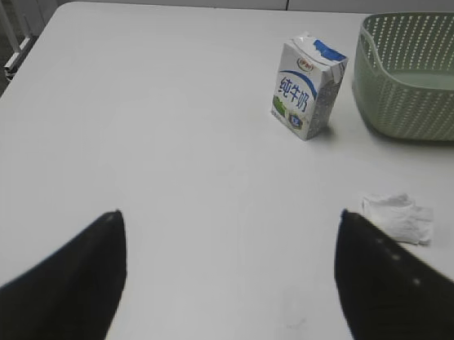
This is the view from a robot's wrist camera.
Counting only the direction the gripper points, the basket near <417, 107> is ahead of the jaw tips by 31.4 centimetres.
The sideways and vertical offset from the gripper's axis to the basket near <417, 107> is 20.2 centimetres to the right and 4.9 centimetres down.
